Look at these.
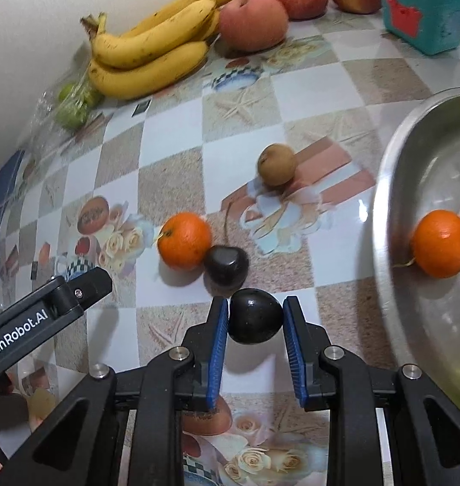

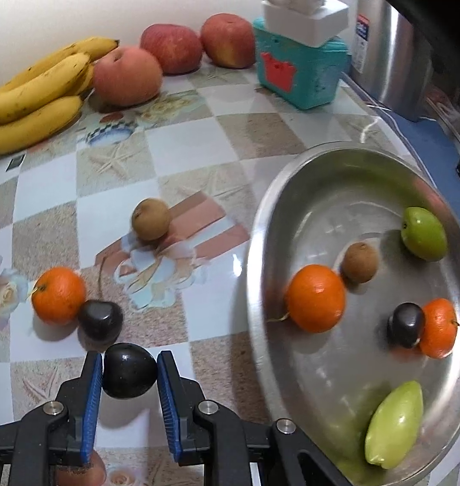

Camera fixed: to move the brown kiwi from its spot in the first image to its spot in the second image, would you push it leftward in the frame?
yes
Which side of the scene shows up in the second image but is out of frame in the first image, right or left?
right
